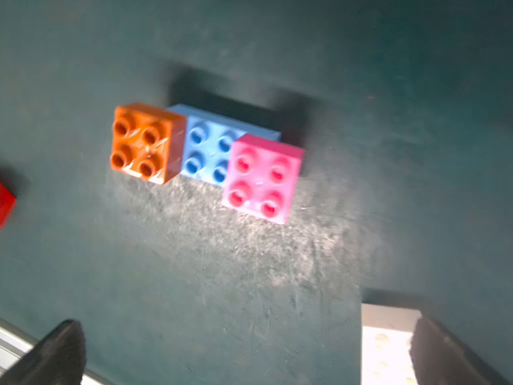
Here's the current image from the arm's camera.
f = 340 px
Input: Looking at the picture, would you say the orange brick at (147,128) is left or right of the small pink plastic brick at (263,161)?
[A] right
[B] left
Output: [B] left
Input: Is the blue lego block at (214,132) aligned with the gripper to within 4 cm, going by the line the gripper points along?
[A] No
[B] Yes
Output: [B] Yes
